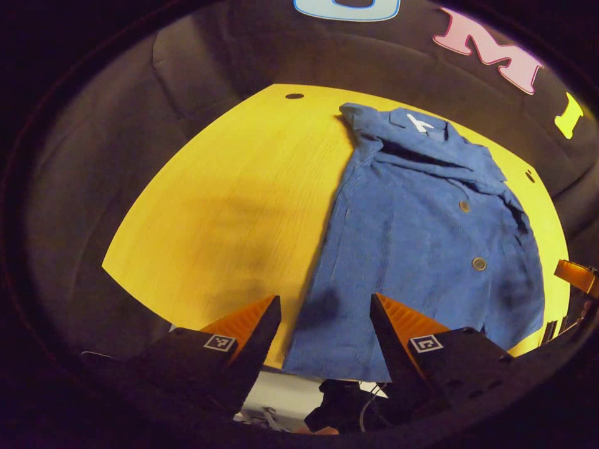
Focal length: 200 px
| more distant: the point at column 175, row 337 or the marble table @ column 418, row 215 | not in the image |
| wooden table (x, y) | column 226, row 206 |
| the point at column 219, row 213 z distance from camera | 0.257 m |
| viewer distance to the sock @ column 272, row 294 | not found |
